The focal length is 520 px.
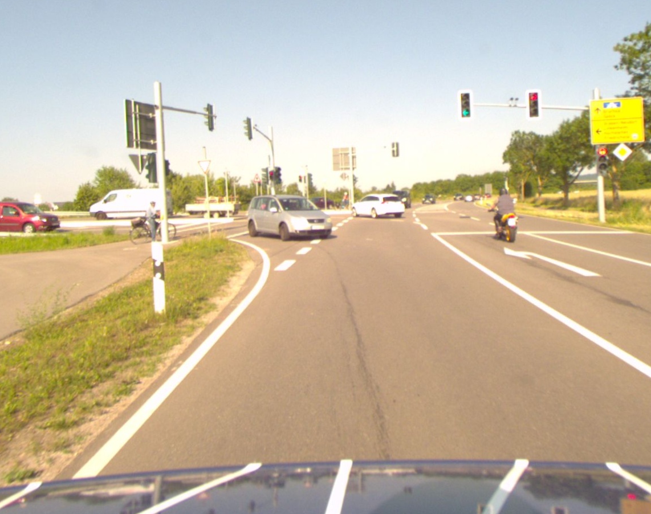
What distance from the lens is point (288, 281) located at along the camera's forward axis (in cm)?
1029

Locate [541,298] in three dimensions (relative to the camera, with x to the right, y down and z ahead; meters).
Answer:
(3.30, 0.61, 7.84)

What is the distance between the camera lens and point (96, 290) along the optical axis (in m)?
11.5

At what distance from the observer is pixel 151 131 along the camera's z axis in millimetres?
19578

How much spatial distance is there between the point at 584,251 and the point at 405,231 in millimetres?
8933

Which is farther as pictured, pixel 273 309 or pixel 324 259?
pixel 324 259

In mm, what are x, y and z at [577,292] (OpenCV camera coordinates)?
(4019, 537, 8172)

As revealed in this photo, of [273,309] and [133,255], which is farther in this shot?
[133,255]

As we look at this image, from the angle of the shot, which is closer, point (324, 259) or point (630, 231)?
point (324, 259)

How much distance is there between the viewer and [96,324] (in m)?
8.14

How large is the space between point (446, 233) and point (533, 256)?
7607 millimetres

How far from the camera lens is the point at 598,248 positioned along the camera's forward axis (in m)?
14.2

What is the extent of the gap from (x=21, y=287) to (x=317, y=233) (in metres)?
8.81

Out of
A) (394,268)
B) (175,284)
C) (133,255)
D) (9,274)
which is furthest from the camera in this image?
(133,255)

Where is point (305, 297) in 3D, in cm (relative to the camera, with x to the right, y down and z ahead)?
(-31, 64, 873)

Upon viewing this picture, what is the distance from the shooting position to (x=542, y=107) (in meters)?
23.0

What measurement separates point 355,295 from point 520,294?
2.64 metres

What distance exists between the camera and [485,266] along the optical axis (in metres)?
11.2

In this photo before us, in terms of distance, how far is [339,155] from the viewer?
47.6 metres

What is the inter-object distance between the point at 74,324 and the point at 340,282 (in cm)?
453

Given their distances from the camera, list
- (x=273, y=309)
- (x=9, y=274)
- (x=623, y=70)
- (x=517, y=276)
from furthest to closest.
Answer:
1. (x=623, y=70)
2. (x=9, y=274)
3. (x=517, y=276)
4. (x=273, y=309)

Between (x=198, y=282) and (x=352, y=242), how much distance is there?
8195 mm

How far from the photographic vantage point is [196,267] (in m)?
13.2
